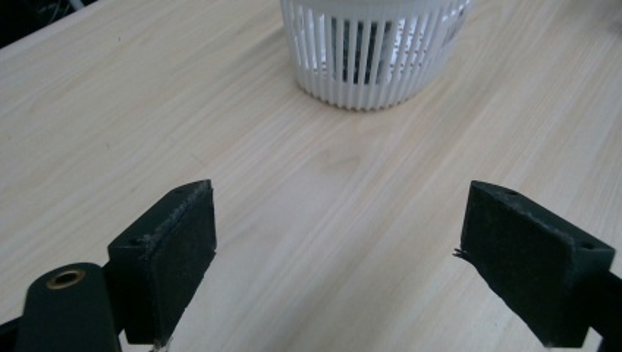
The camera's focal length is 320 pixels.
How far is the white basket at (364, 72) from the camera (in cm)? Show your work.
Physical span ~ 11.6 cm
Edge pixels: (291, 55), (448, 55)
Apparent span = 448 - 291 = 157 px
Distance = focal length * physical span / apparent span = 320 * 11.6 / 157 = 23.6 cm
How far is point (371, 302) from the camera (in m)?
0.18
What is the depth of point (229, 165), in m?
0.24
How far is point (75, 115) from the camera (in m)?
0.27
